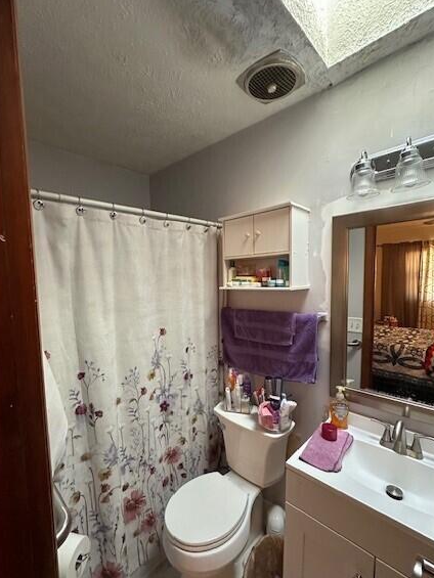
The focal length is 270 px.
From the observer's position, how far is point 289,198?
4.86 feet

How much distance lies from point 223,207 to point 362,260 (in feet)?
2.98

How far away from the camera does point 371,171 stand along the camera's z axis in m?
1.15

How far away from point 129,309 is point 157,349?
10.5 inches

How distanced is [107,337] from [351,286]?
1147 mm

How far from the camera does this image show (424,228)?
1088 millimetres

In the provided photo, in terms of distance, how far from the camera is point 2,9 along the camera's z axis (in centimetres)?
38

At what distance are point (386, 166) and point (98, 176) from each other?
1.76 m

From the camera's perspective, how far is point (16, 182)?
1.28 ft

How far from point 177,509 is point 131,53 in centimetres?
196

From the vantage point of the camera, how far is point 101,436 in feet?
3.94

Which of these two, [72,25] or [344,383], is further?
[344,383]

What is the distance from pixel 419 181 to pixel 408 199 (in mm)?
80

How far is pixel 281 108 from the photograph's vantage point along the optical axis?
147cm

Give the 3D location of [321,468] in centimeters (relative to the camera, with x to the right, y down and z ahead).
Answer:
(39, 67, 99)

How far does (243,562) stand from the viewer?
1.34 metres

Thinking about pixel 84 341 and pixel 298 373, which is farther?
pixel 298 373

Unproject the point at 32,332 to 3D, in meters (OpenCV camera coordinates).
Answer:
(-0.28, 0.07, 0.41)

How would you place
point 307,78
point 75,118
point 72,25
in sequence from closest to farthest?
1. point 72,25
2. point 307,78
3. point 75,118

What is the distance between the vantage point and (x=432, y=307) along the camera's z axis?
3.50ft

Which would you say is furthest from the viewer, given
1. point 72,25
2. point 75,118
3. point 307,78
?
point 75,118

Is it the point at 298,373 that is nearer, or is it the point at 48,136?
the point at 298,373

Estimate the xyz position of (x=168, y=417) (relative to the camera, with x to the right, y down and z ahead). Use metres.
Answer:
(-0.27, 0.72, 1.48)
